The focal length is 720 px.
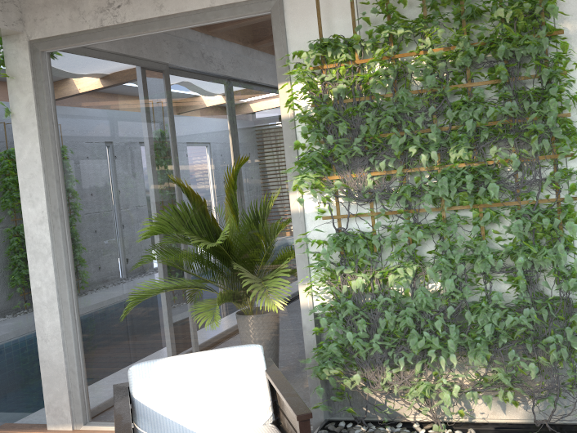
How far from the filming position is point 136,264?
4.83 m

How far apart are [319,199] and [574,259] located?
1.47 metres

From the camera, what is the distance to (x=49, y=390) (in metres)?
5.10

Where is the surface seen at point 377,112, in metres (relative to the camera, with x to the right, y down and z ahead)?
(0.50, -0.58, 4.03)

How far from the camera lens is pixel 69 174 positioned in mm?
4947

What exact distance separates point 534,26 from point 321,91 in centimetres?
119

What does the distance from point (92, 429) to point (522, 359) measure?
2913mm

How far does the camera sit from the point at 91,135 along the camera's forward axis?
4856mm

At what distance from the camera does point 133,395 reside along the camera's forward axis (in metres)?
3.49

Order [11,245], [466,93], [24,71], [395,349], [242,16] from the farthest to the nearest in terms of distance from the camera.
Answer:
[11,245]
[24,71]
[242,16]
[395,349]
[466,93]

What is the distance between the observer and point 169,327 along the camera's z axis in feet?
15.7

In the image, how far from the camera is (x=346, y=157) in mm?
4071

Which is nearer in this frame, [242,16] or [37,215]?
[242,16]

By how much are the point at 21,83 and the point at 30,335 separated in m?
5.08

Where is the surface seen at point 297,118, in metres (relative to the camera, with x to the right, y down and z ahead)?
(0.05, -0.55, 4.06)

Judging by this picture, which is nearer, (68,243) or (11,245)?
(68,243)

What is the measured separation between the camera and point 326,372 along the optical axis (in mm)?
4124

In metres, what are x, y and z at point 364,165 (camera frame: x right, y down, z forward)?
(0.43, -0.29, 4.04)

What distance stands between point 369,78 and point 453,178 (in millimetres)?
735

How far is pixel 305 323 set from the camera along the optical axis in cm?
439

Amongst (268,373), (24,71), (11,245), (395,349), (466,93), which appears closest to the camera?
(268,373)

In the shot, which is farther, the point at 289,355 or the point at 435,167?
the point at 289,355

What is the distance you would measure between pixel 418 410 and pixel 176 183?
2037 millimetres
